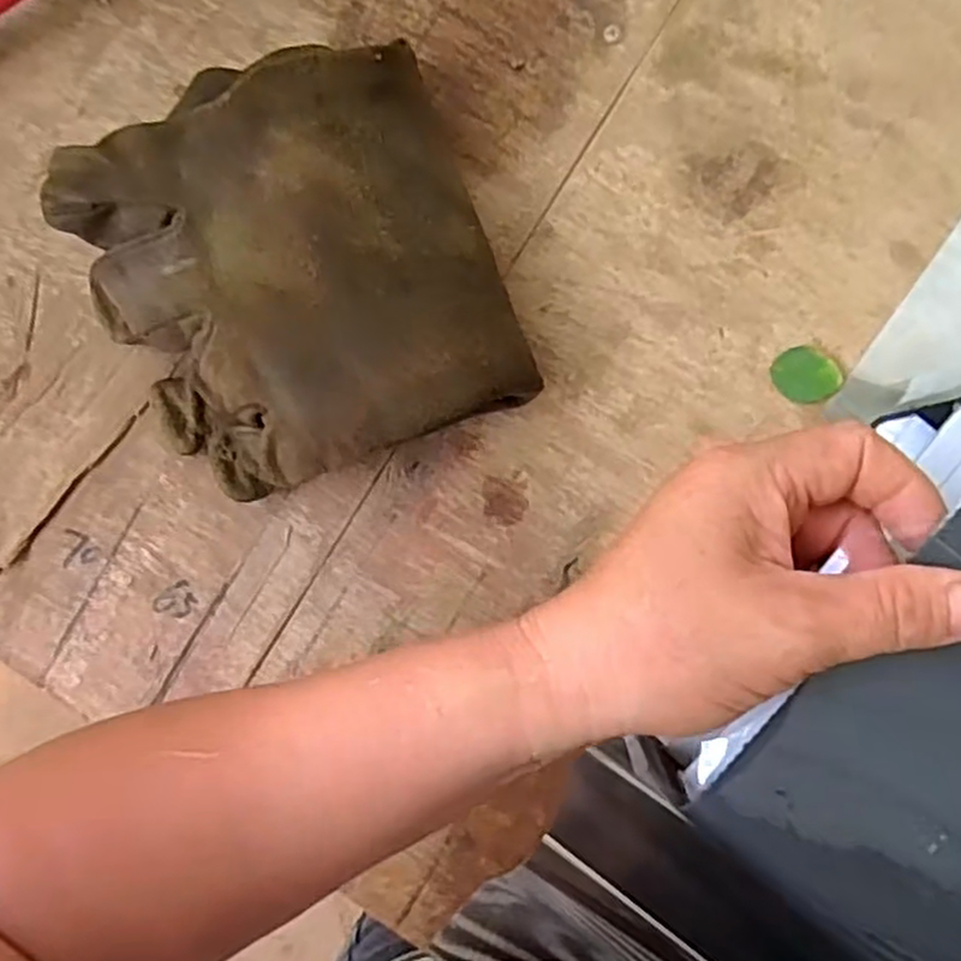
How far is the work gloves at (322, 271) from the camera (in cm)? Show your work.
Edges: (205, 69), (357, 461)
Actual span ≈ 17.8 cm
Span in the image = √((357 − 205)² + (461 − 69)²) = 420 px
Focal length ≈ 780 px
Depth = focal length × actual span ÷ span in the image = 780 × 17.8 ÷ 420 = 33.1 cm
